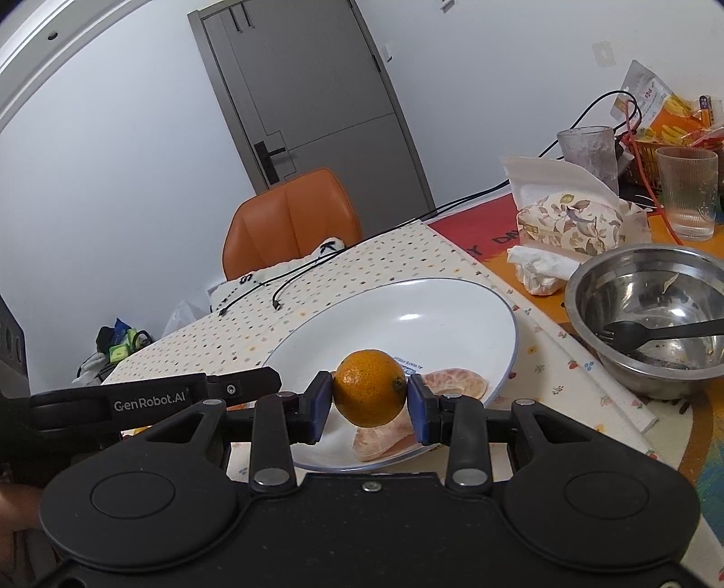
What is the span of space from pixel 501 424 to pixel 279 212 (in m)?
1.03

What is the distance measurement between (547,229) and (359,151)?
1.57m

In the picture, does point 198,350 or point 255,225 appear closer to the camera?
point 198,350

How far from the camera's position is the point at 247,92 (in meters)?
1.45

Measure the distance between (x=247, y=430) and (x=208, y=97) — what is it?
1.92m

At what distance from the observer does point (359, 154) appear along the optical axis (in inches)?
67.13

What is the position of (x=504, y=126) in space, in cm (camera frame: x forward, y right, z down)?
(93.0, 42.4, -55.3)

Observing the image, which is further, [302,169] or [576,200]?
[302,169]

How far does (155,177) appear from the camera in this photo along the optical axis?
1495mm

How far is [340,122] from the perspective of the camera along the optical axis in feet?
5.32

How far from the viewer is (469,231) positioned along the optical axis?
0.51 meters

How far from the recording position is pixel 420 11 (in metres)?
0.93

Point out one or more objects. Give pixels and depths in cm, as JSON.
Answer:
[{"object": "white plate", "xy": [453, 308], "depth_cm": 28.6}, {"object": "mandarin", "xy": [370, 388], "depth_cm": 12.9}]

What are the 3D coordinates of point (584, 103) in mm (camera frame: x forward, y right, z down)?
(572, 490, -450)

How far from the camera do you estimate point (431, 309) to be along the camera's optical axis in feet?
0.99

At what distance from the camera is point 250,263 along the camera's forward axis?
1019mm

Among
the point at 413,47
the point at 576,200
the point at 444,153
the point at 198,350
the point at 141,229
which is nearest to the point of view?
the point at 576,200

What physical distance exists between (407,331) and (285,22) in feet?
6.25
